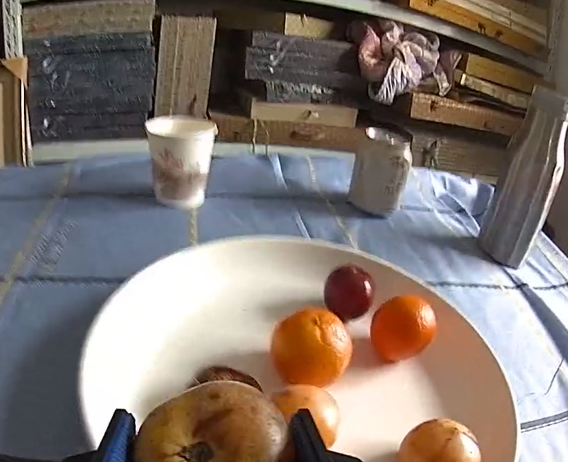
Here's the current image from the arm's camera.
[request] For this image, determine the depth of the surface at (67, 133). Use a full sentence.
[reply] The distance between the lens and the surface at (67, 133) is 1157 mm.
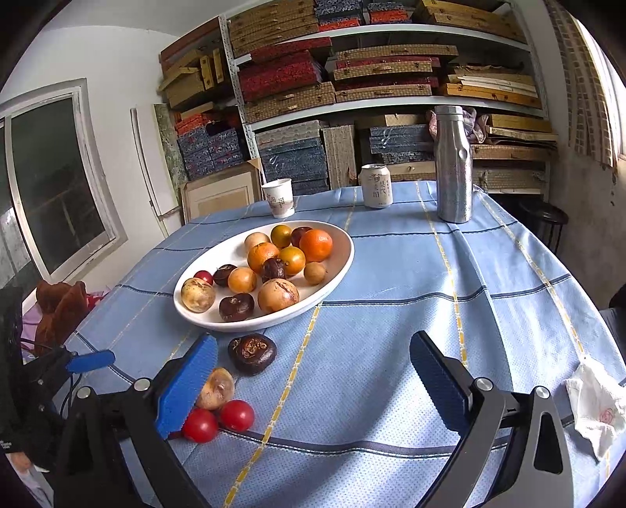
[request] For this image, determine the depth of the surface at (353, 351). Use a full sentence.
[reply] The distance between the lens and the surface at (353, 351) is 209 mm.
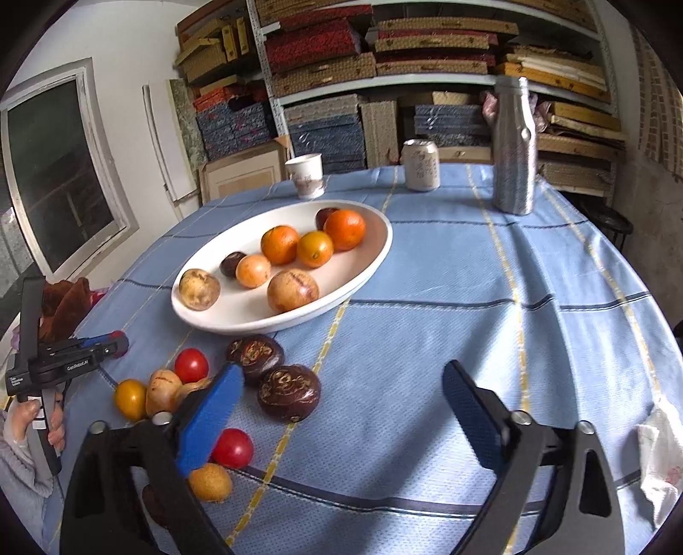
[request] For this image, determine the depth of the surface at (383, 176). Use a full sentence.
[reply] The distance between the lens and the surface at (383, 176) is 525 mm.
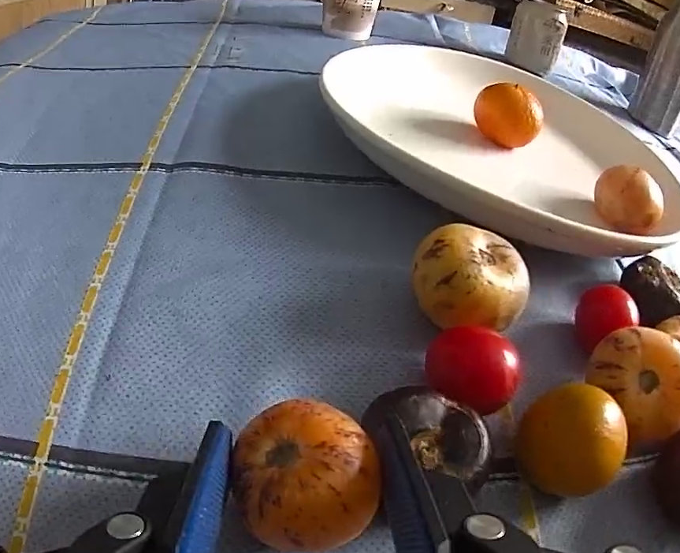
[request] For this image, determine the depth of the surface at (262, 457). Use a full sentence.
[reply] The distance between the lens and the surface at (262, 457) is 106 mm.
